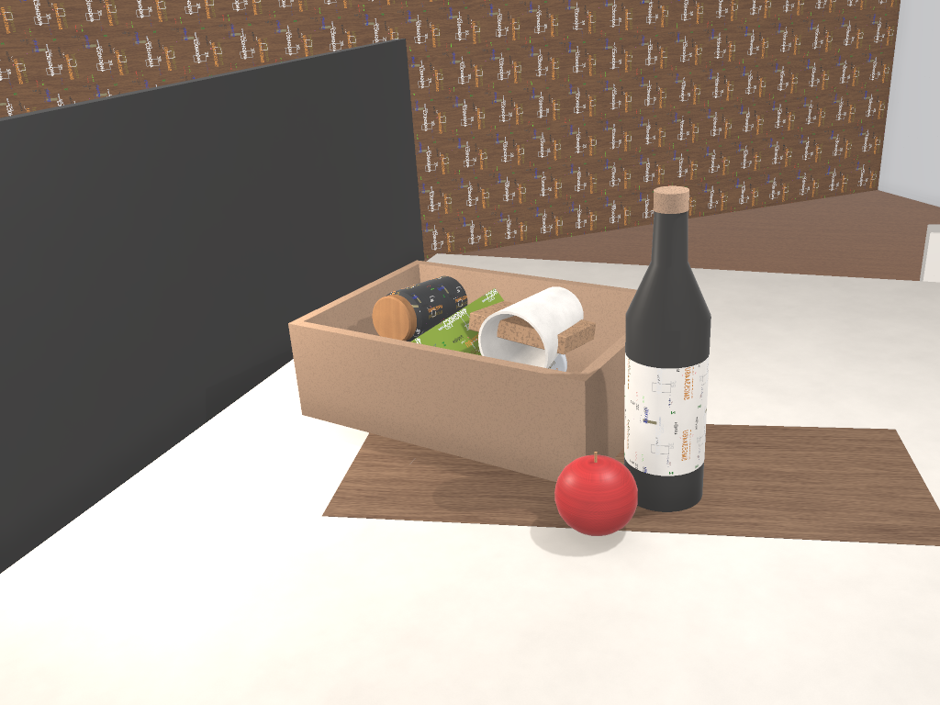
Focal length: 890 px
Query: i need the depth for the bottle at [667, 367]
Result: 785 mm
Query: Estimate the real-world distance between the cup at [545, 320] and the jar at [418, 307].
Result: 180 mm
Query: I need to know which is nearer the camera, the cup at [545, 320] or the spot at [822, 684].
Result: the spot at [822, 684]
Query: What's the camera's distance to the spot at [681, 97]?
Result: 4191 mm
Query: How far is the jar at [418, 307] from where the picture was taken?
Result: 1060 mm
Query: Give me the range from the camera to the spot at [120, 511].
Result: 905 mm
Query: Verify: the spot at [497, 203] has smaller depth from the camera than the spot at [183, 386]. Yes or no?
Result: no
